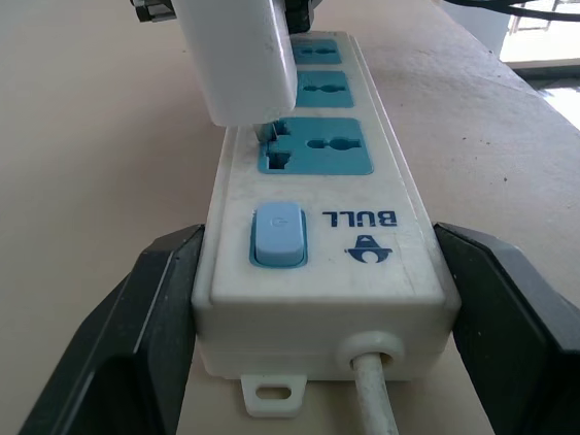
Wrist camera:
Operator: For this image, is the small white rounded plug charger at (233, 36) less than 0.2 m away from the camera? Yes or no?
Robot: yes
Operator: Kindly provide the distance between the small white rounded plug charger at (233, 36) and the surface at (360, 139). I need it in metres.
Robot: 0.058 m
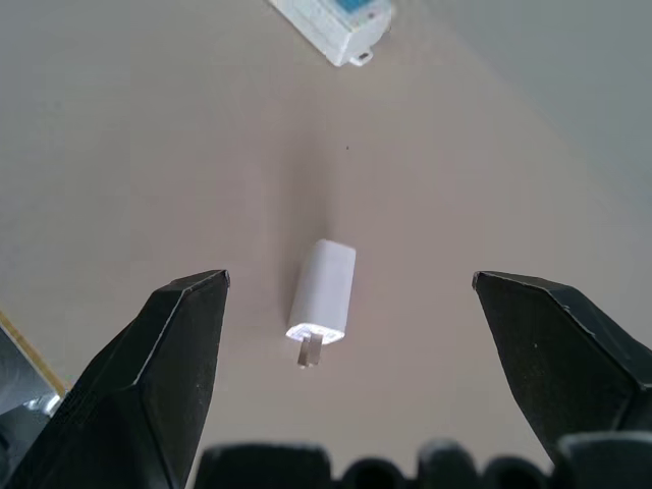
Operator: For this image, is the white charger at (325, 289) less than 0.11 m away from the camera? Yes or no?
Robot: no
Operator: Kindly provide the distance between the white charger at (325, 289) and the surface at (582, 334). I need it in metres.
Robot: 0.150 m
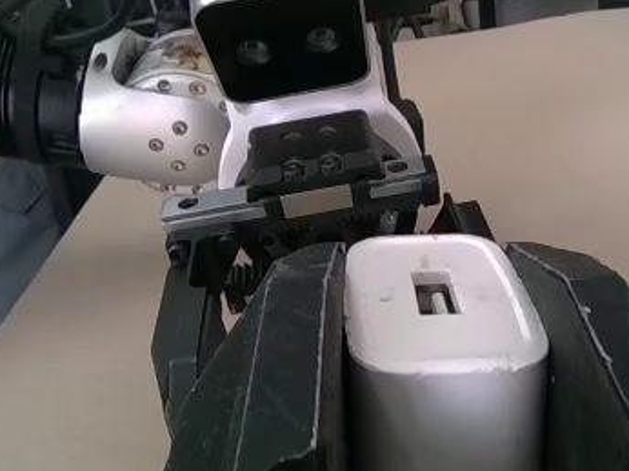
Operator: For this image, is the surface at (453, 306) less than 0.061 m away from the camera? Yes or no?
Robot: no
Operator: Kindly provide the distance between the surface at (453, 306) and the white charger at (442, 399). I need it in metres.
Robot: 0.014 m
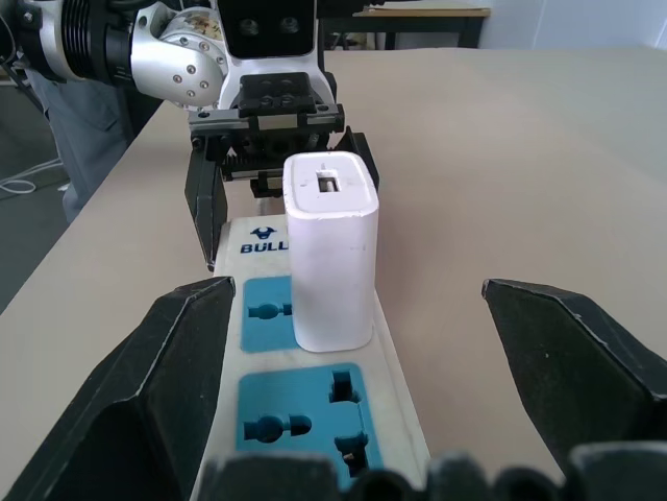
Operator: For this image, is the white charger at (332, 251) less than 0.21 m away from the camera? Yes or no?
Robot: yes
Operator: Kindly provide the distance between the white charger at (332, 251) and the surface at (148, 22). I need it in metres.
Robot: 0.246 m
